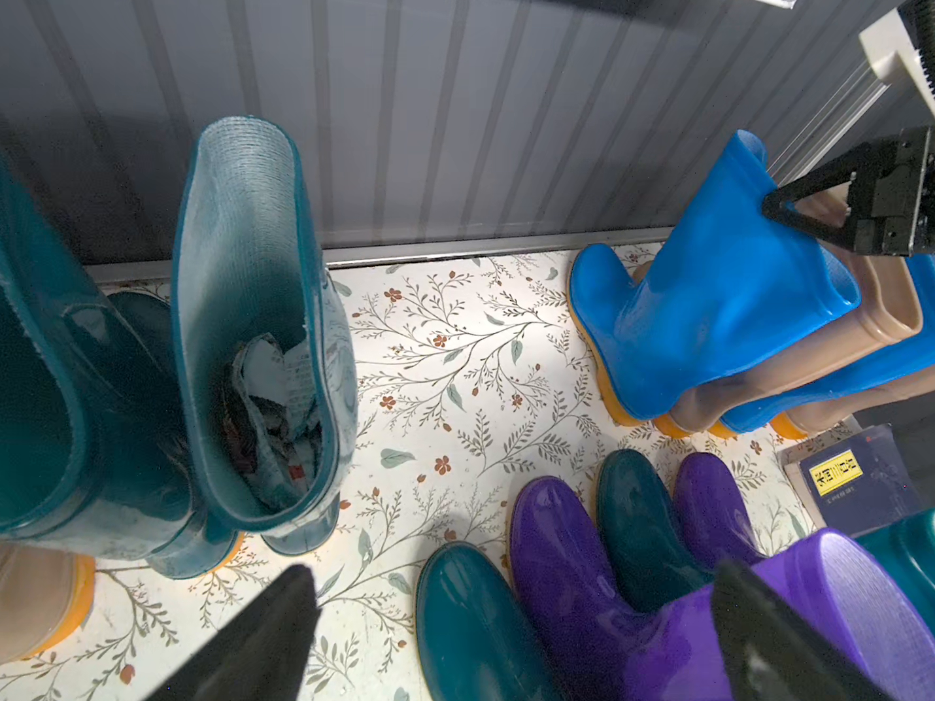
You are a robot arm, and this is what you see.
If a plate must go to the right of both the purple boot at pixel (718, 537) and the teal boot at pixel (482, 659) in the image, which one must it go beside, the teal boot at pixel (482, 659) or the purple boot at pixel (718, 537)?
the purple boot
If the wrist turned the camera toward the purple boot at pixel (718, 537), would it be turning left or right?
right
